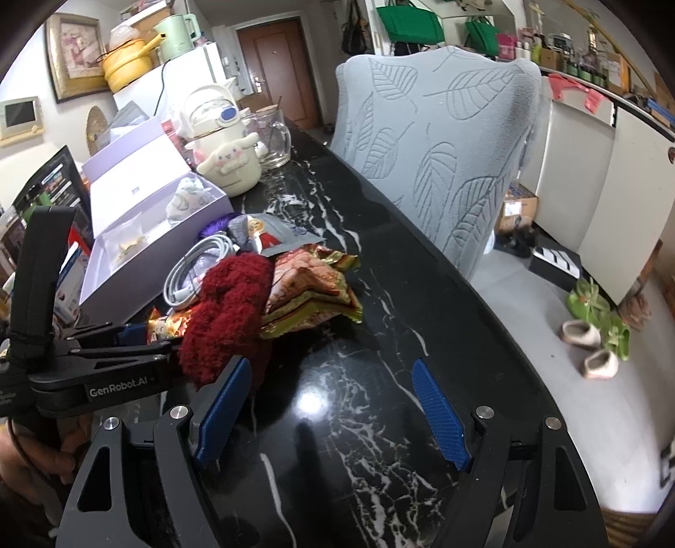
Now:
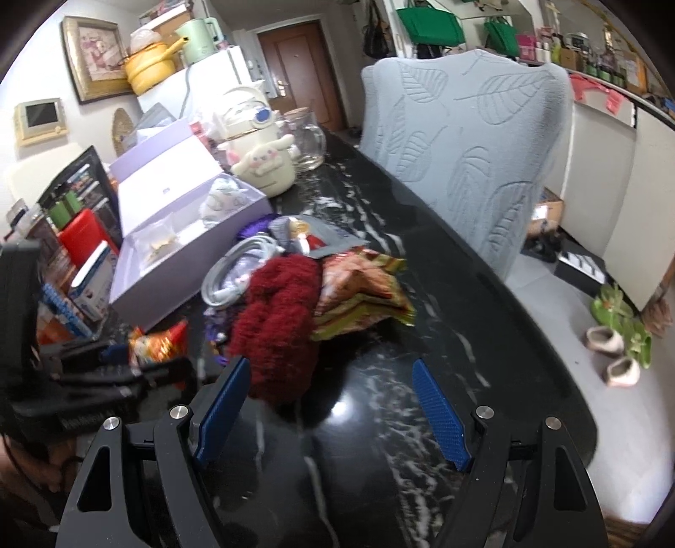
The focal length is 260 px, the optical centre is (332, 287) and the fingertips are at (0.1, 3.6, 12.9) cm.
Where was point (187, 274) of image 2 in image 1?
[152, 273]
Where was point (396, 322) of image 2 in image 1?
[347, 319]
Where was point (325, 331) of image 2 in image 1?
[275, 329]
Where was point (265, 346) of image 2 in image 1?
[214, 344]
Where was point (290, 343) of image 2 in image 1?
[236, 341]
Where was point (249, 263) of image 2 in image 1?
[206, 262]
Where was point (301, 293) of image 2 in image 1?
[250, 291]
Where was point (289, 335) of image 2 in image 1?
[235, 334]
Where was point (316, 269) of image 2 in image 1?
[267, 267]
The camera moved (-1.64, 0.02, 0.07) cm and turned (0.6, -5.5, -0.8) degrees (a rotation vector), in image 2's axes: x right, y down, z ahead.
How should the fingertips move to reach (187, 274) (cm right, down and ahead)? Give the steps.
Same point in image 1: (152, 273)
Lens distortion: too large to triangulate
Depth by eye ≈ 25.5 cm
Right of the camera ≈ -15.9 cm
Down from the camera ≈ -1.5 cm
Offset = (right, down, depth) - fingertips = (-15.9, -1.5, 25.5) - (0.1, 3.6, 12.9) = (-16.0, -5.1, 12.6) cm
Is that point where the fingertips would close? no
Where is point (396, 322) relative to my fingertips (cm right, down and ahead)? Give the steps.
Same point in image 1: (347, 319)
Lens distortion: too large to triangulate
Depth by eye ≈ 18.9 cm
Right of the camera ≈ 4.8 cm
Down from the camera ≈ 2.6 cm
Offset = (right, down, depth) - fingertips = (4.8, 2.6, 18.9) - (0.1, 3.6, 12.9) = (4.7, -1.0, 6.0) cm
Is that point where the fingertips would close? no
